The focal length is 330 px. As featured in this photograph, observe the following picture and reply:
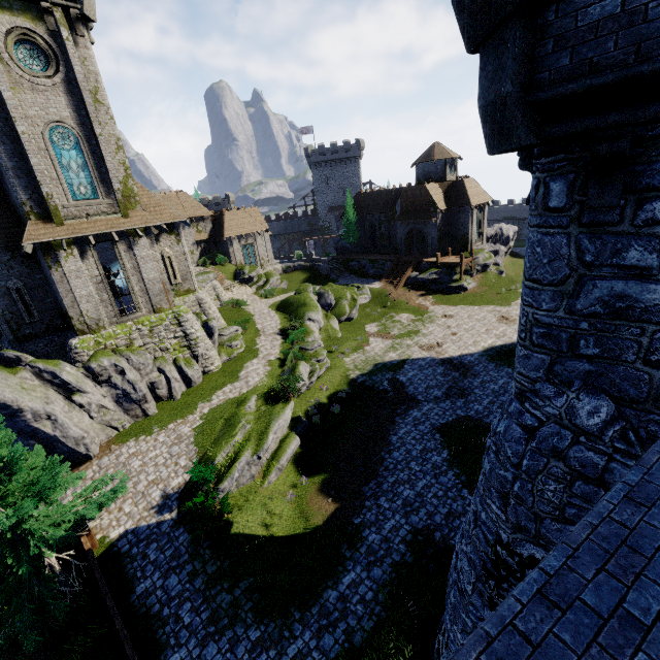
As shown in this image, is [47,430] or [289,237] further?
[289,237]

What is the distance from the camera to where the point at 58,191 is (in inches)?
711

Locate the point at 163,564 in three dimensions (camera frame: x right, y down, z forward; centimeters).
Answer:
(-664, 935, 1316)

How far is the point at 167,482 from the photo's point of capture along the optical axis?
15914mm

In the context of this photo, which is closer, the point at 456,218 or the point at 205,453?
the point at 205,453

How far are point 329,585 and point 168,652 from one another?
573 centimetres

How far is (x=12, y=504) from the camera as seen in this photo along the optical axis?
33.7 feet

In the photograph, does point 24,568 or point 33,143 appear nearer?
point 24,568

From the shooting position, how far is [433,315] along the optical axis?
35.6 m

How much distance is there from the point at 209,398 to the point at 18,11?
858 inches

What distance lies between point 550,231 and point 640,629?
4.30 m

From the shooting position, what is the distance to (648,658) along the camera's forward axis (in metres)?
2.25

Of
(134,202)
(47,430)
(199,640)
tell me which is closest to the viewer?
(199,640)

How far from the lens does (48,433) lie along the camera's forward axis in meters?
16.7

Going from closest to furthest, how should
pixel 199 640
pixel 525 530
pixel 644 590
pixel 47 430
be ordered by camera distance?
1. pixel 644 590
2. pixel 525 530
3. pixel 199 640
4. pixel 47 430

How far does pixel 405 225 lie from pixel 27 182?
1538 inches

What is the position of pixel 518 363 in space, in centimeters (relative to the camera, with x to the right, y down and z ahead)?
(327, 58, 573)

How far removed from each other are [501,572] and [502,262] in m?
44.5

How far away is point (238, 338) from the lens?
90.9ft

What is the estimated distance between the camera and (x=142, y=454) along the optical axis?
1773cm

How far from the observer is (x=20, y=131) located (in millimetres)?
16297

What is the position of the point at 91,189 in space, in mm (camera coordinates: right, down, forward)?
(-13836, -8158, 19125)

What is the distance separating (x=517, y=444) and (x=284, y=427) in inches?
594
